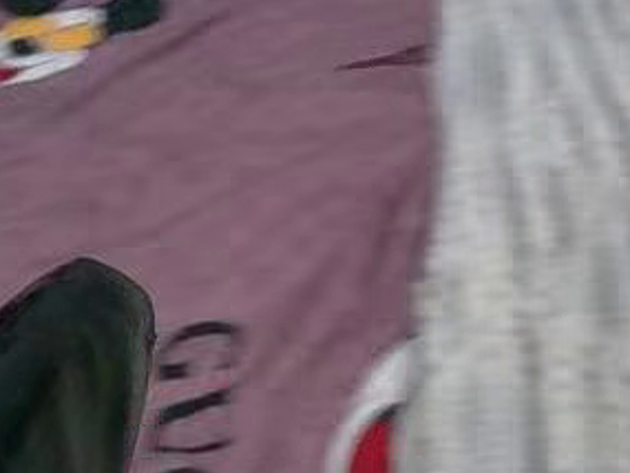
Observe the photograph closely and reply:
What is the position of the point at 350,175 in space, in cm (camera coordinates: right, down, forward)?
(2.1, -3.4, 51.9)

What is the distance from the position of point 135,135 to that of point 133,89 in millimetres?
47

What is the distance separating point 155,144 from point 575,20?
30.0 cm

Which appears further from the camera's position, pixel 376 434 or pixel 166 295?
pixel 166 295

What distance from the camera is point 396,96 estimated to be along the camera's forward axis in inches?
22.28

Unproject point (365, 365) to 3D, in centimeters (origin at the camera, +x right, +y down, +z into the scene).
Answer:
(2.4, 6.1, 42.1)

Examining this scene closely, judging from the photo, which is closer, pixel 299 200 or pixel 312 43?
pixel 299 200

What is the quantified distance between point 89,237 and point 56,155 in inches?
3.08

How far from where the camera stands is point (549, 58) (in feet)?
1.958

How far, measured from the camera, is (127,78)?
609mm

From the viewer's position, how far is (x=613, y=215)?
498 mm

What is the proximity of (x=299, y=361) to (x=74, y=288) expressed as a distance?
341mm

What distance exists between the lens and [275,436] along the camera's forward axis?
400 millimetres

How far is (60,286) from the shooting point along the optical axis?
0.089 metres

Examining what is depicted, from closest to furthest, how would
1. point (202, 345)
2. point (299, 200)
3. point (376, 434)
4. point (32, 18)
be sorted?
point (376, 434) < point (202, 345) < point (299, 200) < point (32, 18)

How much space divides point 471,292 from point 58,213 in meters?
0.240

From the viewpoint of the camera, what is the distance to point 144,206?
1.721 ft

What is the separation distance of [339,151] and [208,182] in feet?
0.257

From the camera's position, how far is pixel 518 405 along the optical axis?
426mm

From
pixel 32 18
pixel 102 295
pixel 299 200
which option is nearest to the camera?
pixel 102 295

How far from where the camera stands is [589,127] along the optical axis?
549 millimetres

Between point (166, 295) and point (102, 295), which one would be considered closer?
point (102, 295)

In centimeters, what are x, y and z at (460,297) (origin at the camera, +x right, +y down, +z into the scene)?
(7.7, 3.3, 47.3)
